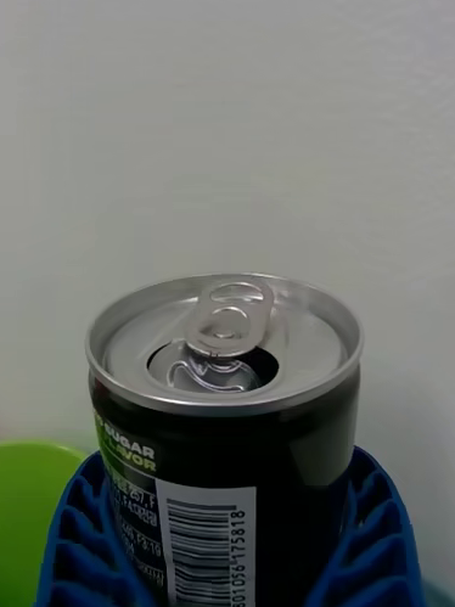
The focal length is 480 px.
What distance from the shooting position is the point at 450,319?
17.5 centimetres

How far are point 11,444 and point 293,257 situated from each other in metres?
0.217

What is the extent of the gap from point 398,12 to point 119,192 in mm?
130

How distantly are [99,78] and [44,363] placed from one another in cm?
17.1

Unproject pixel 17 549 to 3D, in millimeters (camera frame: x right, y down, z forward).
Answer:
(-137, 161, 312)

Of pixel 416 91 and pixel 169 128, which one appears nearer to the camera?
pixel 416 91

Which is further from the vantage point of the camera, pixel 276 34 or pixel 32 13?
pixel 32 13

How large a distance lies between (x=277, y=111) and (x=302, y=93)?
0.011 meters

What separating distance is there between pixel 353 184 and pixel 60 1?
141mm

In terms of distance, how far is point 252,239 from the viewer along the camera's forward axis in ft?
0.644

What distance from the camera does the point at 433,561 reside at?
223 mm

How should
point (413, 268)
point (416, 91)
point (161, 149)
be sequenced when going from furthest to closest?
point (161, 149), point (413, 268), point (416, 91)

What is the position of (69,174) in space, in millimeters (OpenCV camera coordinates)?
(-74, -61, 224)

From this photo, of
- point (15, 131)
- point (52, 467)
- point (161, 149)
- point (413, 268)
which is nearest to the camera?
point (413, 268)

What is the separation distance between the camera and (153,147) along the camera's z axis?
0.652 ft

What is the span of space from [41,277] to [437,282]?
0.198m

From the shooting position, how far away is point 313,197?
0.179m

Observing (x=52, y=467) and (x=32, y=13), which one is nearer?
(x=32, y=13)

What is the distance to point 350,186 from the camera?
0.171 m

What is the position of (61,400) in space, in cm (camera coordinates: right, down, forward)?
(-10.4, 6.1, 29.9)

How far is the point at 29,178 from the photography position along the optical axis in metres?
0.235

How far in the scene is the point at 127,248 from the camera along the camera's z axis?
0.226m

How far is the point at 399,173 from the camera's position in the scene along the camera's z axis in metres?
0.163
